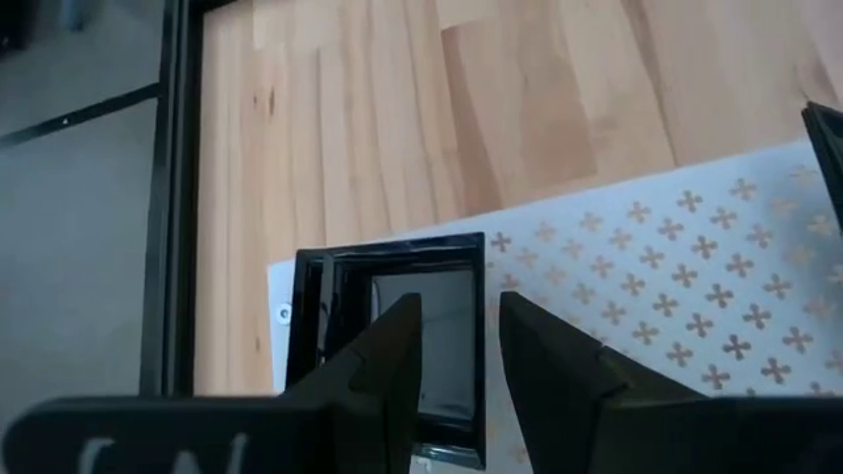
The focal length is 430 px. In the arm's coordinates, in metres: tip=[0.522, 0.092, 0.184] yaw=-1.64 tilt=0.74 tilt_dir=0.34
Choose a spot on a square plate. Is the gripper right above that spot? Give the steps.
Square plate: at (449, 345)
Where the gripper would land: (482, 324)
Error right in the picture: about -0.012 m
Error up in the picture: about -0.006 m
Picture right, in the arm's axes = (cos(yaw), sin(yaw)) = (cos(-1.64), sin(-1.64)) = (-0.069, -0.998)
Picture up, in the arm's axes = (-sin(yaw), cos(yaw)) = (0.998, -0.069)
Move = error right * picture right + error up * picture up = -0.012 * (-0.069, -0.998) + (-0.006) * (0.998, -0.069) = (-0.005, 0.012) m
Target = tip + move = (0.522, 0.092) + (-0.005, 0.012) = (0.517, 0.104) m
Length of the move = sqrt((-0.005)^2 + 0.012^2) = 0.013 m
Lined up (within 0.02 m)? 0.013 < 0.02, so yes
